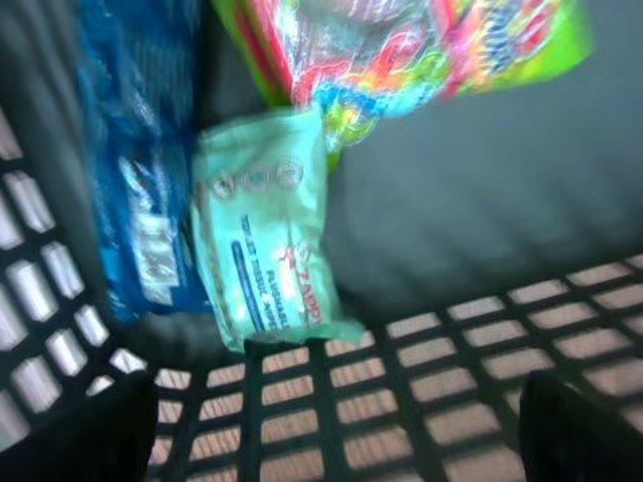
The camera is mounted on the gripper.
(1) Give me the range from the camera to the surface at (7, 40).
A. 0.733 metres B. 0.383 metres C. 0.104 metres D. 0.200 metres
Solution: D.
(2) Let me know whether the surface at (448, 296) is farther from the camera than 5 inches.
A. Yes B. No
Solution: A.
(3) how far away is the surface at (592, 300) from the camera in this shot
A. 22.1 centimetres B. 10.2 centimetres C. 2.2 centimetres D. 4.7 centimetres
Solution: A.
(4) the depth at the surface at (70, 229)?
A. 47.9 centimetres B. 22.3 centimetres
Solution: B.
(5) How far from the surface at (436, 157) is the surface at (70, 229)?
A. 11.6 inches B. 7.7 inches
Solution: B.
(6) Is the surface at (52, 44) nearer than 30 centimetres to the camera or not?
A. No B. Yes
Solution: B.
